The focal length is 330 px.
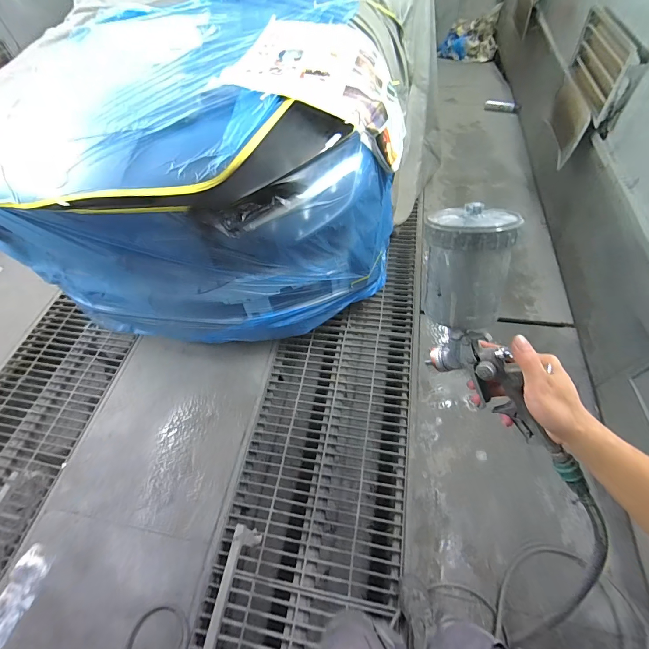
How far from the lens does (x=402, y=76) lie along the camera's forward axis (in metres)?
1.547

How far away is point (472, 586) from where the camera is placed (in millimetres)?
1186

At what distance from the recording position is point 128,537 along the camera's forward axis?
1.314 m

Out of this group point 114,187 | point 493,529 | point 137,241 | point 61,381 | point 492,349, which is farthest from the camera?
point 61,381

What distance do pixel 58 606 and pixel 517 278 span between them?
8.102 feet

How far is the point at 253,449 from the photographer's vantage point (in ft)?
4.950

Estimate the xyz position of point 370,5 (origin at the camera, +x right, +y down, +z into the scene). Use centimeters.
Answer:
(19.1, -131.9, 137.9)

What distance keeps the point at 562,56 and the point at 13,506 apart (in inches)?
146.86

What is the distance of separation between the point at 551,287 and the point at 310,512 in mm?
1725

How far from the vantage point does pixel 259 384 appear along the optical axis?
1.649m

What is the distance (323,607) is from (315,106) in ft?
5.471

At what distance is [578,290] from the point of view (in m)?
1.732

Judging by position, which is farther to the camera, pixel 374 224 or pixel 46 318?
pixel 46 318

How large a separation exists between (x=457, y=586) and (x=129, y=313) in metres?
1.736

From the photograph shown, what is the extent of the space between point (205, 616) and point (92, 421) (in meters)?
1.002

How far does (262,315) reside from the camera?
1435mm

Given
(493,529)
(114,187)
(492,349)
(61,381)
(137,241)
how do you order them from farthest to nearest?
1. (61,381)
2. (493,529)
3. (137,241)
4. (114,187)
5. (492,349)

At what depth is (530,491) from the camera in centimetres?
133.0

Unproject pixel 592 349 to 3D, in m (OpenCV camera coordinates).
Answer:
(1.271, 0.117, 1.580)

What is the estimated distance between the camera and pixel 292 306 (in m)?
1.464

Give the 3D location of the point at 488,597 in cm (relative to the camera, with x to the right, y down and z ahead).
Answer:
(57.2, 95.1, 116.3)

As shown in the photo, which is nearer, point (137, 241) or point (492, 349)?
point (492, 349)

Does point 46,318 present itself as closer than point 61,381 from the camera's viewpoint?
No
